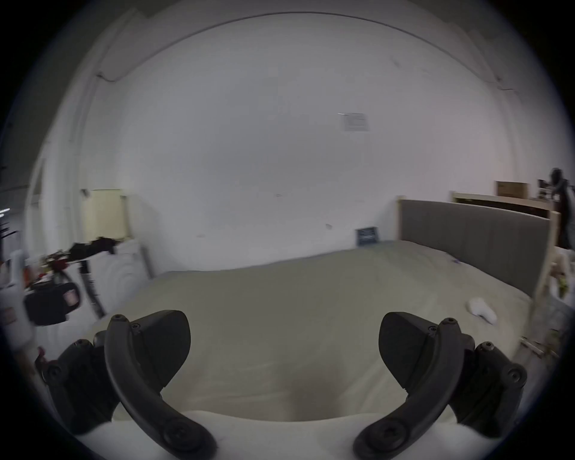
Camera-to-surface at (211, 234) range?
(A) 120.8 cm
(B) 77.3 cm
(A)
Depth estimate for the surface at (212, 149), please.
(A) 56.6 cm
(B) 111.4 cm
(B)
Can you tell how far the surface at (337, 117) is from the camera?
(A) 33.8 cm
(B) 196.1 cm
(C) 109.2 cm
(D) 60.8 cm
(C)
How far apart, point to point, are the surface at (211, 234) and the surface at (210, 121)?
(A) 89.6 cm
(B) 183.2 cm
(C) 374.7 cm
(A)
